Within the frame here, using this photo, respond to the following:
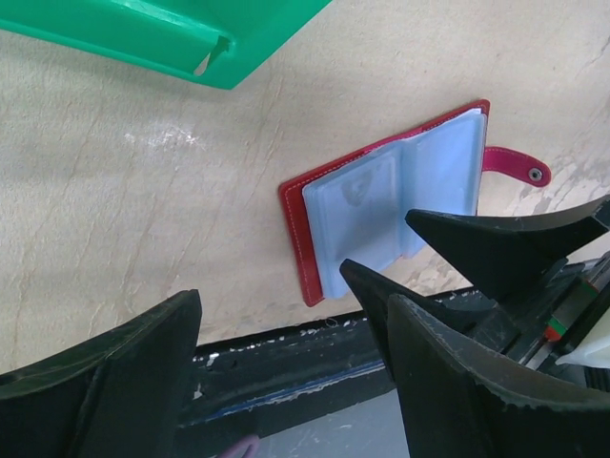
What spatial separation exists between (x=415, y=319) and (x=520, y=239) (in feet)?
0.41

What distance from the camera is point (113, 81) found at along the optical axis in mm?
166

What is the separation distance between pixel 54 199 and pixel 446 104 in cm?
22.7

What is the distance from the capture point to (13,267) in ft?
0.60

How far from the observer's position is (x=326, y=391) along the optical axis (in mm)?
358

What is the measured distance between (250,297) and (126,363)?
0.583 ft

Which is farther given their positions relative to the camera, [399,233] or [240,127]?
[399,233]

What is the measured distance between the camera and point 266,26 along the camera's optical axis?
0.13 m

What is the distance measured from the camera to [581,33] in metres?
0.29

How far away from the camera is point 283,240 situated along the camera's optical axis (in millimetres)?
254

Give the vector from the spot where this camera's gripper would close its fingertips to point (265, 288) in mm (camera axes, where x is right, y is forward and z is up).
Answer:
(-21, 120, -13)

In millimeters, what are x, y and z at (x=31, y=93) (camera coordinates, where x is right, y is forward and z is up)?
(-103, 156, 51)

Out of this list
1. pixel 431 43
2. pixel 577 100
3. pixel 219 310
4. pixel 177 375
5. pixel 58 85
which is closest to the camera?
pixel 177 375

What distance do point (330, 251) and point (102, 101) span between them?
15.1cm

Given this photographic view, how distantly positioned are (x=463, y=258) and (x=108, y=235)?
20.0 centimetres

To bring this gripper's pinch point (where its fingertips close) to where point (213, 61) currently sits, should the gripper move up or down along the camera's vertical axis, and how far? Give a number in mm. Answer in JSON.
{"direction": "up", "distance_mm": 82}

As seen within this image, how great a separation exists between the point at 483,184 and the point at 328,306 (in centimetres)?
15.9

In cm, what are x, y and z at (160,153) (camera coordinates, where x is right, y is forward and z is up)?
(-6.6, 19.0, 3.5)

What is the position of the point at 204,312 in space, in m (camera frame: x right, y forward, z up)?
(-0.061, 0.252, -0.051)

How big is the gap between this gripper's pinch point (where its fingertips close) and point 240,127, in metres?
0.10

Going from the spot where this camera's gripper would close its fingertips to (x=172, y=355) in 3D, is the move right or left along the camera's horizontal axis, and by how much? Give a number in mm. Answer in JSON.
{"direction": "left", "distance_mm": 33}

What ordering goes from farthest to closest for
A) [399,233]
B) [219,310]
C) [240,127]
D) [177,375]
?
[399,233], [219,310], [240,127], [177,375]

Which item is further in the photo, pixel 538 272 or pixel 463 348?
pixel 538 272

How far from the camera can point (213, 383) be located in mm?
283

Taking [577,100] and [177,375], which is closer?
[177,375]

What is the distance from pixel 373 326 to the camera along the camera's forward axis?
243 mm

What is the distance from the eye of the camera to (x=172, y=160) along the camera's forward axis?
7.67 inches
